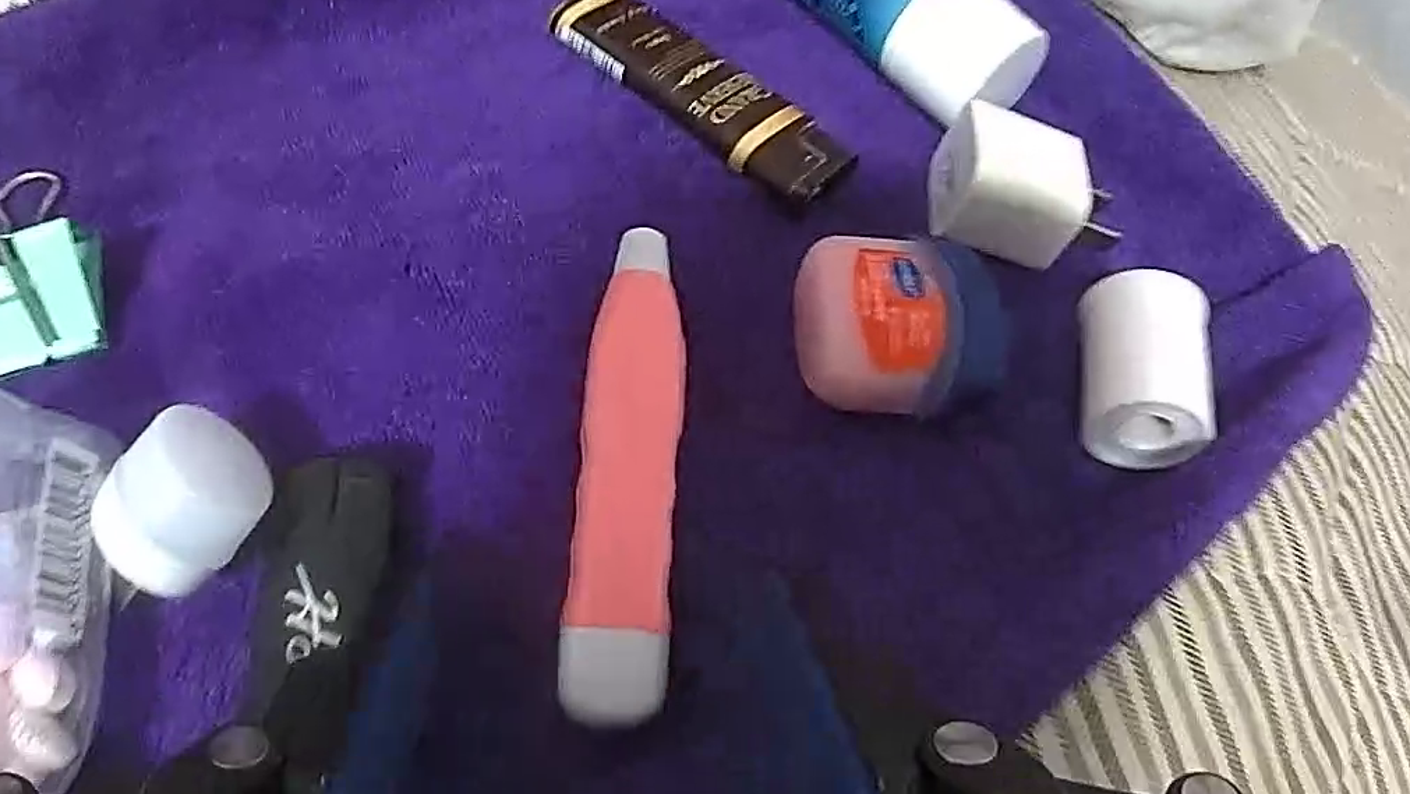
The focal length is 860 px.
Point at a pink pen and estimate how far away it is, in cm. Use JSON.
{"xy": [632, 469], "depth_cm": 13.1}
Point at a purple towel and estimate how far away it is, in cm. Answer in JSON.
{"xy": [364, 64], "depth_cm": 18.5}
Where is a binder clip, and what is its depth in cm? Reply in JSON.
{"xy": [2, 288], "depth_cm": 13.0}
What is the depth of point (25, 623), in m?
0.097
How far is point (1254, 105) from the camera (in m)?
0.243
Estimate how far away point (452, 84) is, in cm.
18.5
